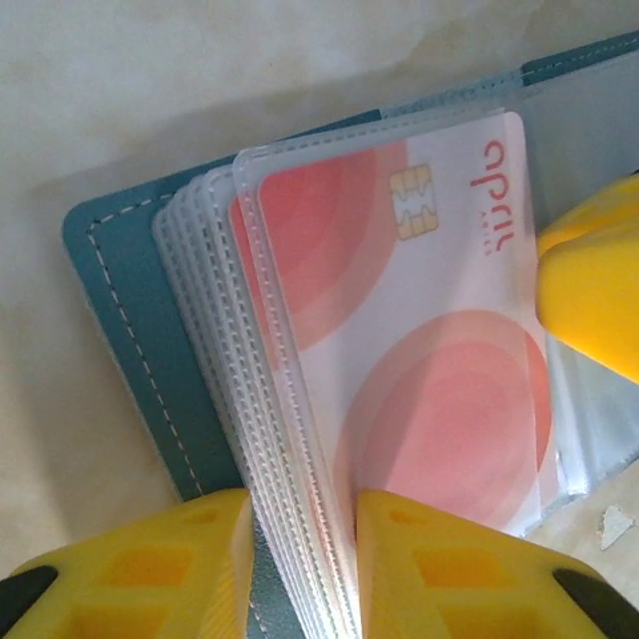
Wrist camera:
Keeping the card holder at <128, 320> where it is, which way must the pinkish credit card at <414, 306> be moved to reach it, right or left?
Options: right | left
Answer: left
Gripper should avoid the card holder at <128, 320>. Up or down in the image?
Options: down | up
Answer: down
